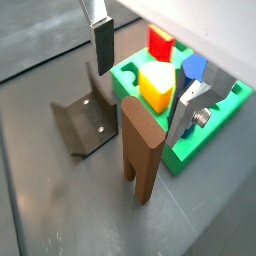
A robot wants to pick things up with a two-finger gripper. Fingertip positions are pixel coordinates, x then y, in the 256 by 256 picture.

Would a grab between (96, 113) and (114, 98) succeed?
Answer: Yes

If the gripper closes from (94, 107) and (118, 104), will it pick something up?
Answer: Yes

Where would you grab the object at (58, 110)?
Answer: [[85, 93], [105, 81]]

